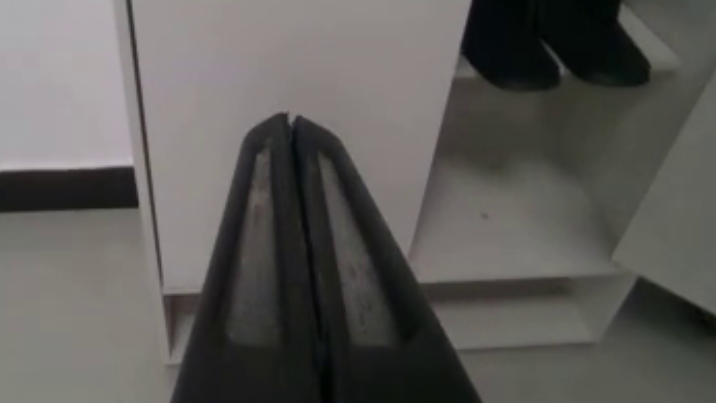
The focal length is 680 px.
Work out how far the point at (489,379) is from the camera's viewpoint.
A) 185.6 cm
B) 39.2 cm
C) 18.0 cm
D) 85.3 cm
D
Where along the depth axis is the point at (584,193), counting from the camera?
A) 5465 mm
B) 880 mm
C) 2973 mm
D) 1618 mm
B
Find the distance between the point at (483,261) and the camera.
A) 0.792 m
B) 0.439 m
A
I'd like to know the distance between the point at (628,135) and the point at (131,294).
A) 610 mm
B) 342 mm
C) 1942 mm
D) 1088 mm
A
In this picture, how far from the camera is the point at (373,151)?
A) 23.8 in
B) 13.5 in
A
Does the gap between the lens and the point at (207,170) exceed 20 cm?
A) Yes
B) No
A
